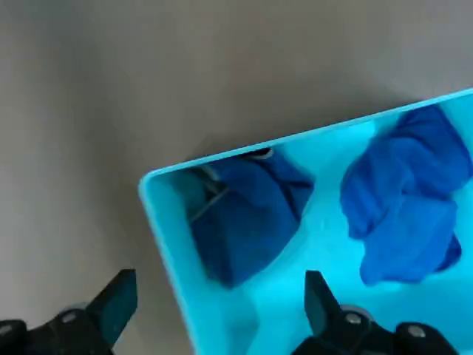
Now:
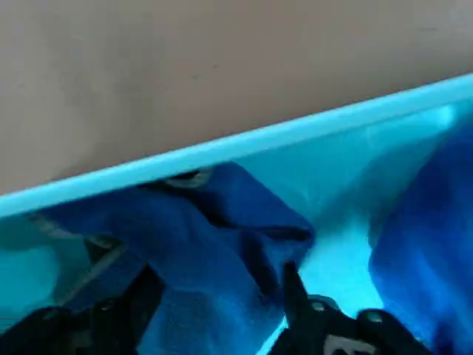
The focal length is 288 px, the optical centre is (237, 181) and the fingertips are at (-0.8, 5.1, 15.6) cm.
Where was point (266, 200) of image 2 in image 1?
[291, 169]
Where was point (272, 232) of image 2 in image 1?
[293, 185]
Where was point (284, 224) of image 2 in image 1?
[300, 180]
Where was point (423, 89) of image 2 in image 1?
[360, 119]
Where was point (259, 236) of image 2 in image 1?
[288, 185]
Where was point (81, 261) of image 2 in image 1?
[201, 201]
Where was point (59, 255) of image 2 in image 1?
[186, 197]
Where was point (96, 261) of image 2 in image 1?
[210, 198]
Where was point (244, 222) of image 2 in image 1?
[281, 179]
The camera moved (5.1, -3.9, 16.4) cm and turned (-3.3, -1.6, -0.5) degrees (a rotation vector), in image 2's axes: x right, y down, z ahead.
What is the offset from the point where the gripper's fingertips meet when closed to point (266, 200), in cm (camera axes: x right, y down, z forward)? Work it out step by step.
Same point in image 1: (291, 169)
Lens distortion: small
With the camera's turn undone = (291, 169) rotated by (3.3, 1.6, 0.5) degrees = (300, 153)
Disparity in y = 153 - 200 = -47 px
Pixels from centre = 153 - 181 = -28 px
Depth = (focal length · move down - pixels from centre · move ahead) / disparity = (288 · (-3.9) - (-28) · 16.4) / (-47) = (-1123.2 - (-459.2)) / (-47) = -664 / (-47) = 14.1 cm
Right of the camera = (x - centre x) · depth / focal length = (266 - 237) · 14.1 / 288 = 1.4 cm
Down from the camera = (y - centre y) · depth / focal length = (200 - 181) · 14.1 / 288 = 0.9 cm
From the fingertips = (right, down, depth) - fingertips = (1.4, 0.9, 14.1) - (-0.8, 5.1, 15.6) = (2.2, -4.2, -1.5) cm
Between the fingers? no
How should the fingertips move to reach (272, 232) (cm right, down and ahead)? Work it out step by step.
Same point in image 1: (293, 185)
Lens distortion: small
With the camera's turn undone = (293, 185) rotated by (3.3, 1.6, 0.5) degrees = (301, 169)
Disparity in y = 169 - 232 = -63 px
Pixels from centre = 169 - 181 = -12 px
Depth = (focal length · move down - pixels from centre · move ahead) / disparity = (288 · (-3.9) - (-12) · 16.4) / (-63) = (-1123.2 - (-196.8)) / (-63) = -926.4 / (-63) = 14.7 cm
Right of the camera = (x - centre x) · depth / focal length = (272 - 237) · 14.7 / 288 = 1.8 cm
Down from the camera = (y - centre y) · depth / focal length = (232 - 181) · 14.7 / 288 = 2.6 cm
From the fingertips = (right, down, depth) - fingertips = (1.8, 2.6, 14.7) - (-0.8, 5.1, 15.6) = (2.6, -2.5, -0.9) cm
Between the fingers? no
